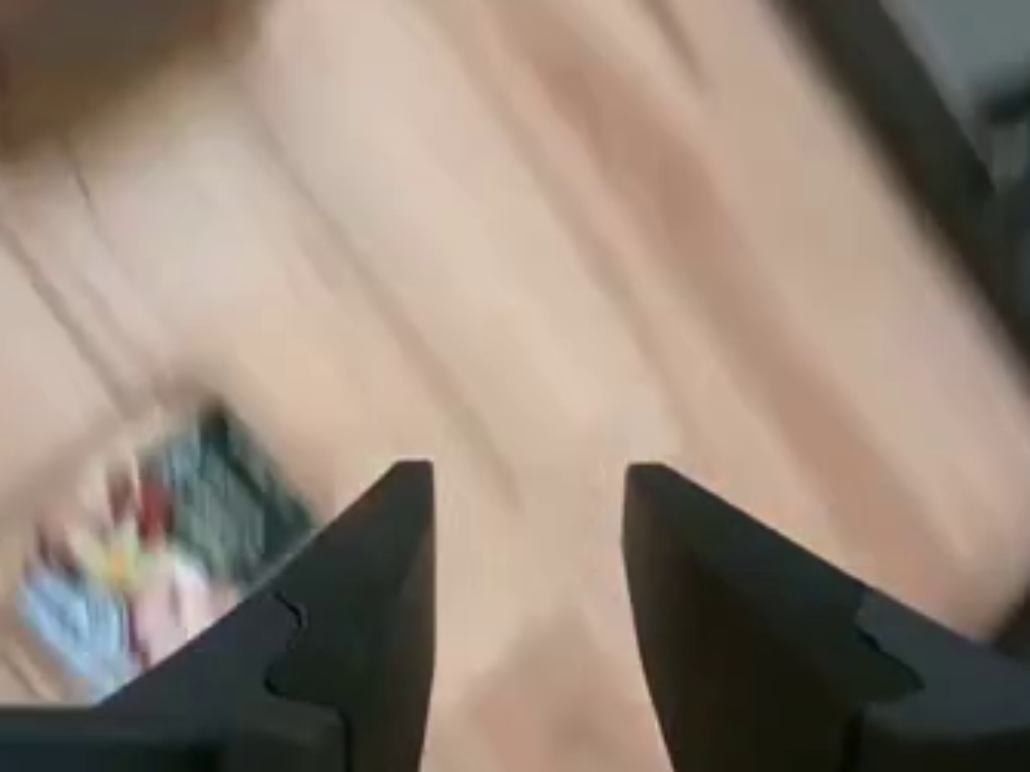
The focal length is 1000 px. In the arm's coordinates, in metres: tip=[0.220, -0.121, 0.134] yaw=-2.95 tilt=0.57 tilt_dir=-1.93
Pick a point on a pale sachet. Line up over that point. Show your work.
Pale sachet: at (155, 549)
Where the gripper would land: (283, 465)
Error right in the image ~ -0.031 m
Error up in the image ~ -0.020 m
Image right, in the arm's axes = (cos(yaw), sin(yaw)) = (cos(-2.95), sin(-2.95)) = (-0.982, -0.190)
Image up, in the arm's axes = (-sin(yaw), cos(yaw)) = (0.190, -0.982)
Move = error right * image right + error up * image up = -0.031 * (-0.982, -0.190) + (-0.020) * (0.190, -0.982) = (0.027, 0.026) m
New position = tip + move = (0.220, -0.121) + (0.027, 0.026) = (0.247, -0.095) m
Distance to move = sqrt(0.027**2 + 0.026**2) = 0.037 m
Lined up before moving (within 0.02 m)? 0.037 >= 0.02, so no
